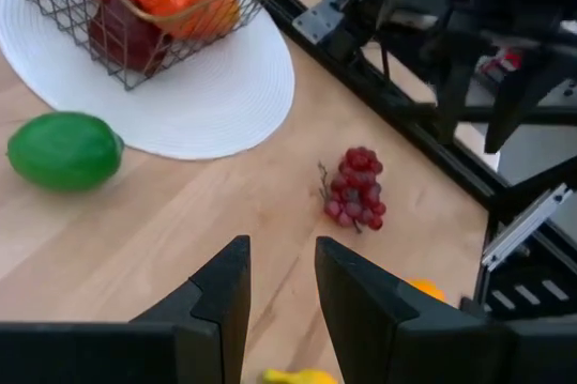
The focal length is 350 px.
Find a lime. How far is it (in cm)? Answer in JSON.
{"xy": [65, 148], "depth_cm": 27.0}
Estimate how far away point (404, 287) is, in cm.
7.1
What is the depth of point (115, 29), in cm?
34.5
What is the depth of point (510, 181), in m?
0.58
